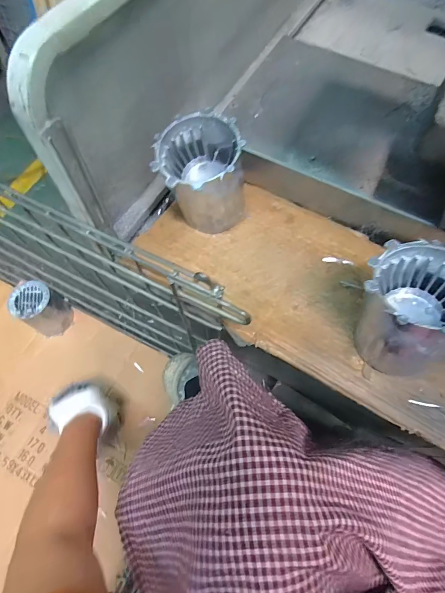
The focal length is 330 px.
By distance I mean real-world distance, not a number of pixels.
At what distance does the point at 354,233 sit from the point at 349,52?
542mm

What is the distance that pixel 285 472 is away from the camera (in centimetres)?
26.7

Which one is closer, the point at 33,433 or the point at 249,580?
the point at 249,580

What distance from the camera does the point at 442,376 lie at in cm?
37.2

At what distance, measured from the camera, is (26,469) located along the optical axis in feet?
2.227

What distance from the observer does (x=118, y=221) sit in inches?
18.48

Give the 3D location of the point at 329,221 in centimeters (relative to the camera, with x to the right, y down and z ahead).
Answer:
(14.8, -10.4, 46.2)

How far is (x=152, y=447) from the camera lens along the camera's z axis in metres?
0.438

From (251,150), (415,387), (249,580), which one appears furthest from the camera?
(251,150)

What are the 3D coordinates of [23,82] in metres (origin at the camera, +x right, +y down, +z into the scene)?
(-0.147, -0.158, 0.247)

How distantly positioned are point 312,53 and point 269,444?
21.59 inches

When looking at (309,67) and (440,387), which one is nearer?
(440,387)

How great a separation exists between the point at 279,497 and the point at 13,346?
748 mm

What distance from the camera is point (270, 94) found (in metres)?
0.478

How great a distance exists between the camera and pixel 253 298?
0.409 meters

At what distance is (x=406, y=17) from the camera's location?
29.51 inches

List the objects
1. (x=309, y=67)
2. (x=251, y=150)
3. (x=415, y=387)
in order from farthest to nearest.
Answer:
1. (x=309, y=67)
2. (x=251, y=150)
3. (x=415, y=387)

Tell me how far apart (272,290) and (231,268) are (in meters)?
0.060

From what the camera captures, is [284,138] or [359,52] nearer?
[284,138]

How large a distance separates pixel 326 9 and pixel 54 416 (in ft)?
3.397

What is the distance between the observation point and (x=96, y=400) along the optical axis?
599 millimetres

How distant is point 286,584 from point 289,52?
642 mm

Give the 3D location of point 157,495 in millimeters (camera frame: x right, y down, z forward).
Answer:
(-68, 208, 349)
